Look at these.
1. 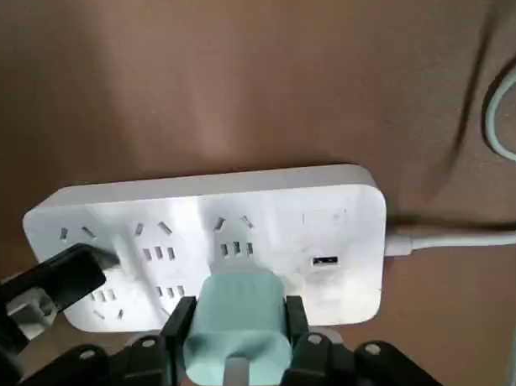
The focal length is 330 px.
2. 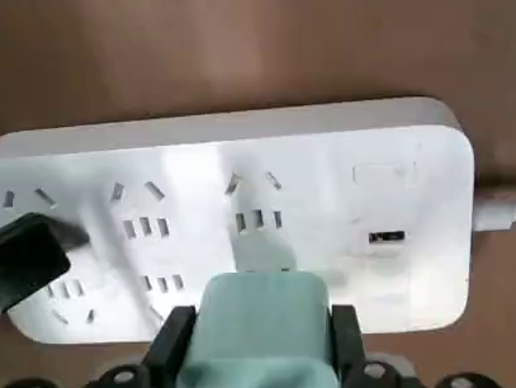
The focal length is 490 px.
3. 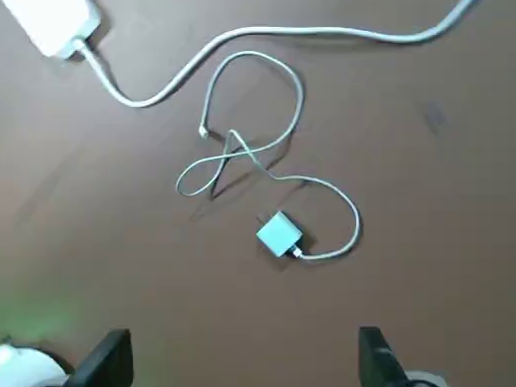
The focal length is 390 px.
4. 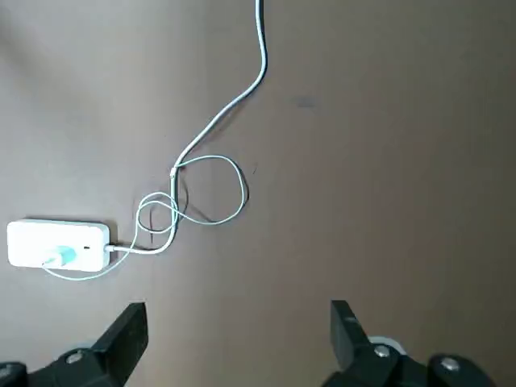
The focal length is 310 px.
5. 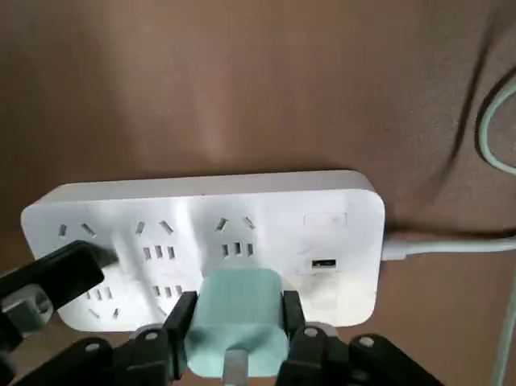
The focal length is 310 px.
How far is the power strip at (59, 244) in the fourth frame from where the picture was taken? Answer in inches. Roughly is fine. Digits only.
23
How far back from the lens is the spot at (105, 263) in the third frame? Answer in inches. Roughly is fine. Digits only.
23
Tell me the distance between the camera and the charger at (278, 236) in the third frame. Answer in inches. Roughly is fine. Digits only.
19
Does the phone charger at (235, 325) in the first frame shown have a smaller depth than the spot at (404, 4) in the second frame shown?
yes
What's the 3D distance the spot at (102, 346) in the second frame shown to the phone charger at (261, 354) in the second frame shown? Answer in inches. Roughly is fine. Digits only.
6
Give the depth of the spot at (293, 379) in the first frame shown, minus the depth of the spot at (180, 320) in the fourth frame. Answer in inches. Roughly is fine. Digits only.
-22
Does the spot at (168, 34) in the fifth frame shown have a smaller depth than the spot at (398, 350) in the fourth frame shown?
no
